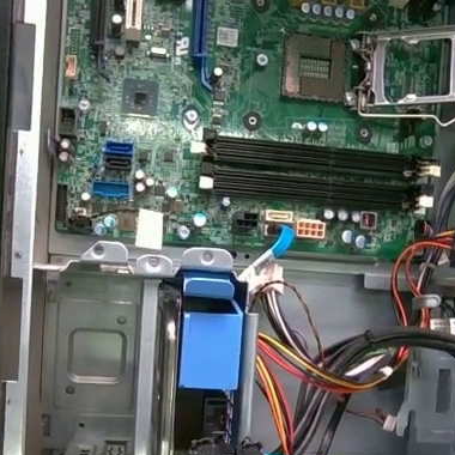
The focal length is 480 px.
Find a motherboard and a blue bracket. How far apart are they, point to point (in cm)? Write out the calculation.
Motherboard: pixel (208, 116), depth: about 29.8 cm
Blue bracket: pixel (211, 310), depth: about 16.4 cm
Offset across the image: about 11.8 cm
Depth offset = 29.8 - 16.4 = 13.4 cm
Total distance = sqrt(offset across the image^2 + depth offset^2) = sqrt(11.8^2 + 13.4^2) = 17.9 cm
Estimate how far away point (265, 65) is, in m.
0.300
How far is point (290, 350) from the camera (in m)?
0.252
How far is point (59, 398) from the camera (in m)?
0.309
